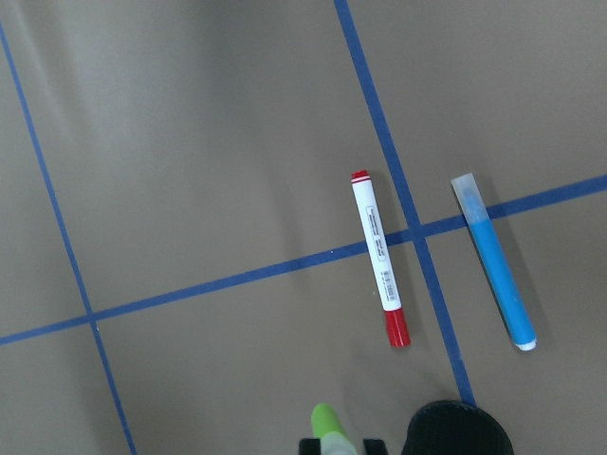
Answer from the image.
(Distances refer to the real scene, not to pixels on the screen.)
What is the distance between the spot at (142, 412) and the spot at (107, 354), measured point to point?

That's roughly 80 mm.

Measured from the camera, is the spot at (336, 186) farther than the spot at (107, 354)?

No

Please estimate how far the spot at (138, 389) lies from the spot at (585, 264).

Somewhere around 466 mm.

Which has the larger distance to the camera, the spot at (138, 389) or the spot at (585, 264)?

The spot at (138, 389), I'd say.

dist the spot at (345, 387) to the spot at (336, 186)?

That's roughly 181 mm.

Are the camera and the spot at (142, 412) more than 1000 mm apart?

No

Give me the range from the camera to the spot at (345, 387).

About 394 mm.

